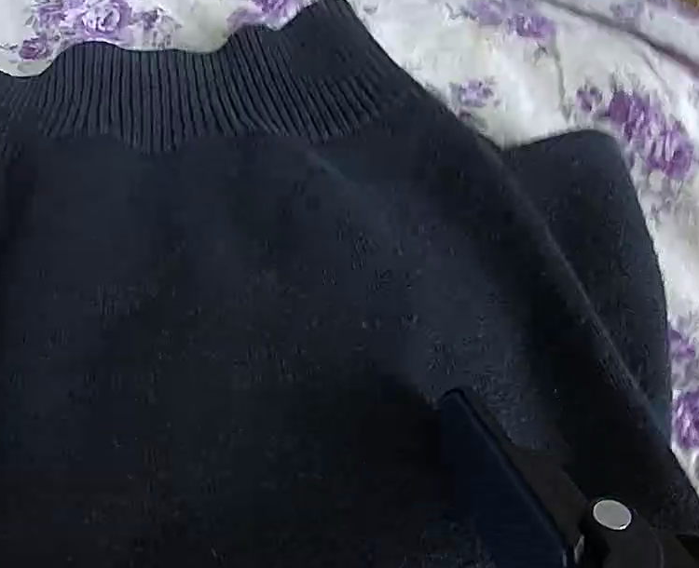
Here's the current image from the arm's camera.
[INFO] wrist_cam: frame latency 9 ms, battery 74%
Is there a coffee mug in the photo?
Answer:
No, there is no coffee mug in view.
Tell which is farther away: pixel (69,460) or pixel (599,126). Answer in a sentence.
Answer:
Pixel (599,126) sits farther back.
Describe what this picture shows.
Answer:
A dark knitted garment with a ribbed edge lies on white fabric with purple flowers, and part of a dark gripper reaches in from the lower right.
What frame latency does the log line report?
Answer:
9 ms
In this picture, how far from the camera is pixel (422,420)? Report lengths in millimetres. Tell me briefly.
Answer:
121 millimeters from the camera.
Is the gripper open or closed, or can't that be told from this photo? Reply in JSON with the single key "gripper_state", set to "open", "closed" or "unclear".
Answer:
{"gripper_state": "unclear"}
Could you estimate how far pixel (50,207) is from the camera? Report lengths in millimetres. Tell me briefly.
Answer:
129 millimeters.
